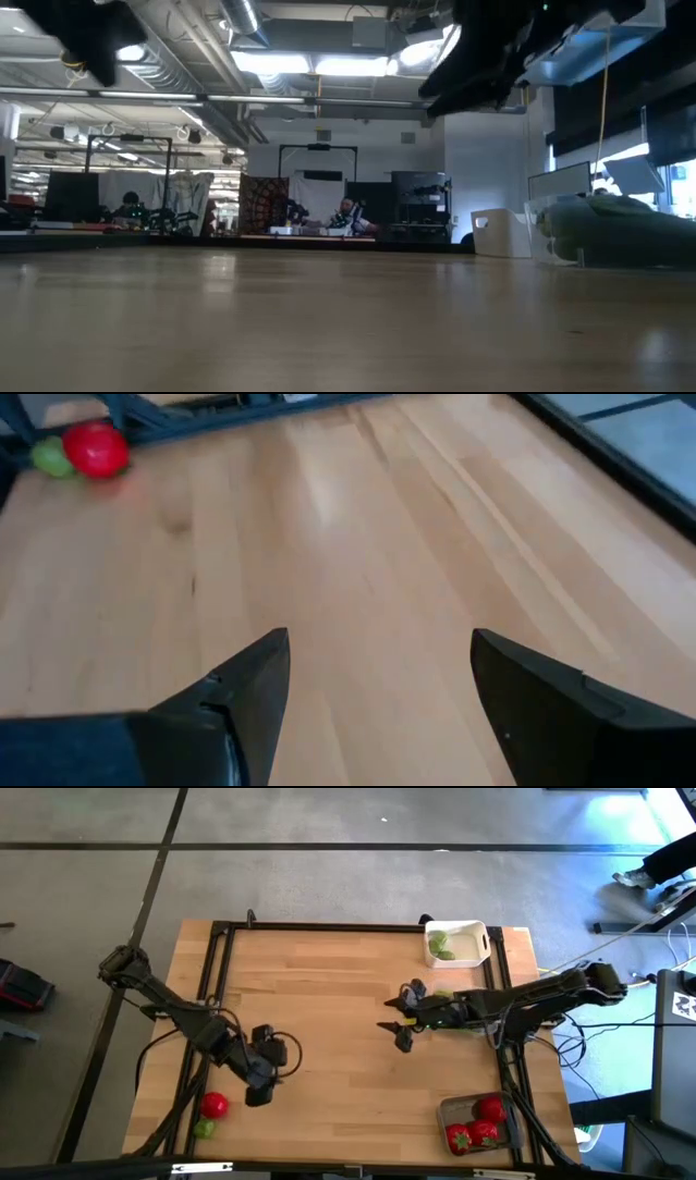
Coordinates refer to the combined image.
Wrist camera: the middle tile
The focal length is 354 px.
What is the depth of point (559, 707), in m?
0.07
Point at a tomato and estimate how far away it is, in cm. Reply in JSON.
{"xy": [97, 449], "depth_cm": 44.7}
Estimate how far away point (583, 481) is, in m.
0.41
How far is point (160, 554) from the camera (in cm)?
38.0
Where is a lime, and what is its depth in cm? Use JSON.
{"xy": [49, 456], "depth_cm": 45.3}
